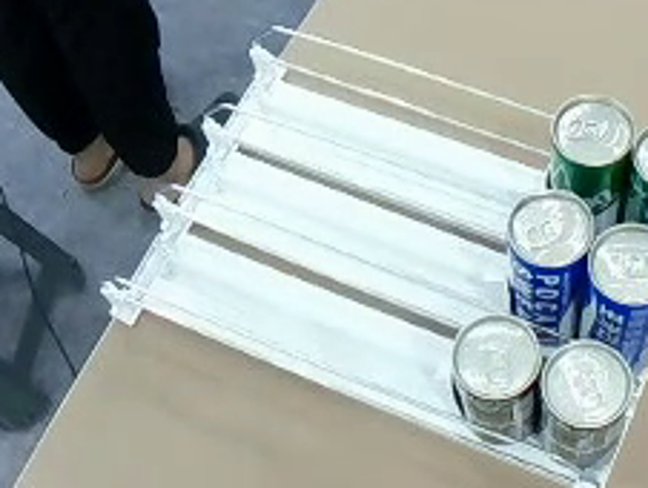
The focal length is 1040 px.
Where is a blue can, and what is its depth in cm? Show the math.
Location: (549, 228)
Endpoints: (511, 268), (586, 268)
Size in pixels = 586 - 511 = 75 px
True size ~ 4.3 cm
Depth = focal length * true size / size in pixels = 1040 * 4.3 / 75 = 59.6 cm
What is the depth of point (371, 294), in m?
0.740
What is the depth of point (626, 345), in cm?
63.1
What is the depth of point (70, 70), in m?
1.439
